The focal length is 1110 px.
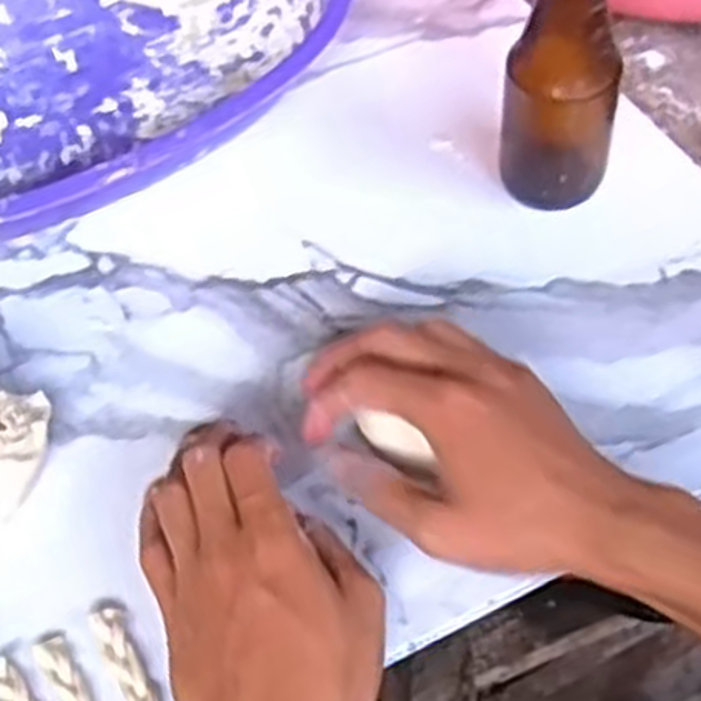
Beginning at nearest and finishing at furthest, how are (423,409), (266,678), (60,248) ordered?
(266,678) → (423,409) → (60,248)

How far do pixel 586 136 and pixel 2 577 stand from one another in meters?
0.331

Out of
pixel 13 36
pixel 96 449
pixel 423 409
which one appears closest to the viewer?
pixel 423 409

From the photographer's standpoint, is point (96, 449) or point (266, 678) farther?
point (96, 449)

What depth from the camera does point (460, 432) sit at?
0.421 meters

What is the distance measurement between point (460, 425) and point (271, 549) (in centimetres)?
8.6

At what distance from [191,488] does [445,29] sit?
1.121 ft

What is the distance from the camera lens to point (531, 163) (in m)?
0.540

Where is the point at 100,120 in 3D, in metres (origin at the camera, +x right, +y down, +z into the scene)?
(-0.137, -0.126, 0.606)

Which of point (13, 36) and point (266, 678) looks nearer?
point (266, 678)

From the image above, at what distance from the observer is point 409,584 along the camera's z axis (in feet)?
1.460

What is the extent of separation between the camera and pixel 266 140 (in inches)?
23.22

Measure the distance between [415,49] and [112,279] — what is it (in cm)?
21.8

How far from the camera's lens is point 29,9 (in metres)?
0.640

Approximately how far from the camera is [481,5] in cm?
65.7

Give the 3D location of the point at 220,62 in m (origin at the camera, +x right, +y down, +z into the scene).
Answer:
(-0.074, -0.162, 0.630)

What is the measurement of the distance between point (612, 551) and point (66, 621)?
216 millimetres

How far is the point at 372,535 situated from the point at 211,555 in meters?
0.077

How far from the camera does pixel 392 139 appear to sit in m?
0.595

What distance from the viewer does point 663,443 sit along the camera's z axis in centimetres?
47.5

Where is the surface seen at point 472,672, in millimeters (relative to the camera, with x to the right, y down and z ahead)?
(85, 224, 765)

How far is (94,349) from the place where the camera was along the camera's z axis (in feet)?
1.716

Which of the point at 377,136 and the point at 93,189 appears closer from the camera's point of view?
the point at 93,189
